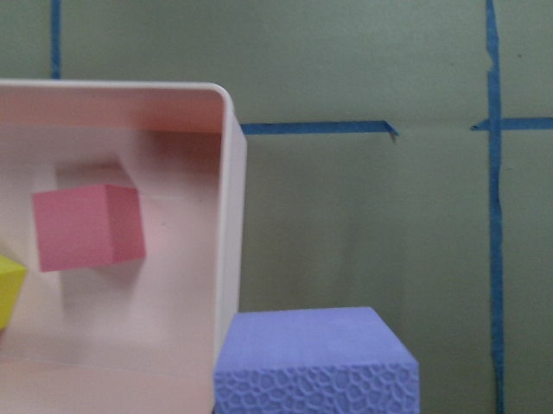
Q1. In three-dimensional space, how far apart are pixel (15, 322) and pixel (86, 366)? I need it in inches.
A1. Estimated: 3.3 inches.

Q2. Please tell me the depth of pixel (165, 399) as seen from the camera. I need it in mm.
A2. Estimated at 326 millimeters.

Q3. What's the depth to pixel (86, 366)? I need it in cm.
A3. Somewhere near 36.7 centimeters.

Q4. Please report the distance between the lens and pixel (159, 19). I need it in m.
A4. About 0.373 meters from the camera.

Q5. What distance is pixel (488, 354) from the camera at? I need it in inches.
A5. Estimated at 13.0 inches.

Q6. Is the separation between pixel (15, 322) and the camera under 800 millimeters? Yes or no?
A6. Yes.

